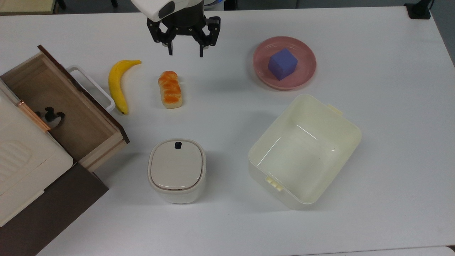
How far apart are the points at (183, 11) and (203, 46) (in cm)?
12.6
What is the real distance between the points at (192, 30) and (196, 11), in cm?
5.9
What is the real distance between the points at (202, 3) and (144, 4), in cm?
11.0
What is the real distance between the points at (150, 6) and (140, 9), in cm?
2.2
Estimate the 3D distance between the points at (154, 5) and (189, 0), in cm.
6.0
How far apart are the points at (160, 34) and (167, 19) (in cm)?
8.5
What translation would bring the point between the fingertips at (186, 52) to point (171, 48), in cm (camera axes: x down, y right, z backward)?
-0.7, -3.0, 0.9
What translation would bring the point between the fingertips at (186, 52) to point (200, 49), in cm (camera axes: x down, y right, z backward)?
0.0, 3.4, 2.9
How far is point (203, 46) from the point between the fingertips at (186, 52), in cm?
5.8
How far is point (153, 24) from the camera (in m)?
0.60
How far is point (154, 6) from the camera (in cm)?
48.2
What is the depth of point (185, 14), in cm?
54.3
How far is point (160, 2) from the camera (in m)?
0.48
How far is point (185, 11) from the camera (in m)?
0.54
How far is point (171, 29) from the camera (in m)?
0.61
